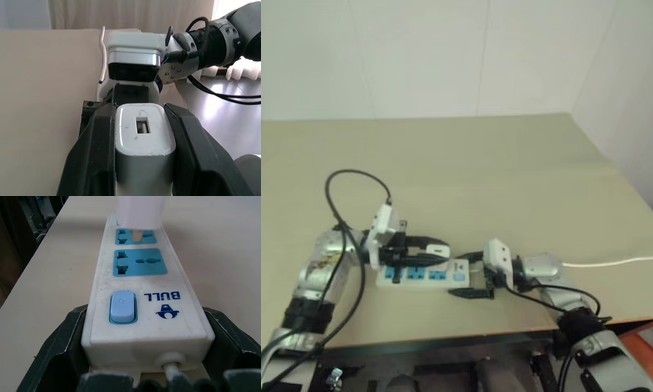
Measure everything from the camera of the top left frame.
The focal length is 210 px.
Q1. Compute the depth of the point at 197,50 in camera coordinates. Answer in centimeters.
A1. Estimated at 28.9 centimeters.

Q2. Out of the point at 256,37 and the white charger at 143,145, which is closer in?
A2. The white charger at 143,145, it seems.

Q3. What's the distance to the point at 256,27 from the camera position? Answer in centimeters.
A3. That's 28.1 centimeters.

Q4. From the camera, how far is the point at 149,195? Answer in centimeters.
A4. Estimated at 8.2 centimeters.

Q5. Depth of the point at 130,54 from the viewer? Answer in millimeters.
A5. I'd estimate 168 millimeters.

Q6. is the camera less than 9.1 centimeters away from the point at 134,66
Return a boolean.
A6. False

